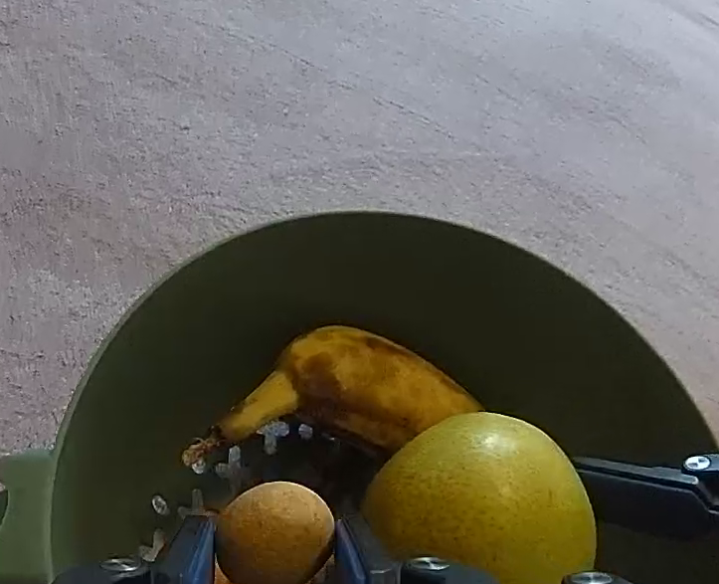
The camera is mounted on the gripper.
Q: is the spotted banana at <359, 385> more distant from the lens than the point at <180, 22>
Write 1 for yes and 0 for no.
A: 0
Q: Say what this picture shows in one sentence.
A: A gripper holds a small round tan object over a green bowl with holes in it that contains a banana and a large yellow-green fruit.
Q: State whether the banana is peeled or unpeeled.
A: Unpeeled
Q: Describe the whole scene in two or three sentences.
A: A green colander-like bowl sits on a pale, pinkish-grey textured surface. Inside it are a yellow banana with brown patches and a large, round yellow-green fruit. At the bottom edge, dark gripper jaws are closed around a small, round tan object.
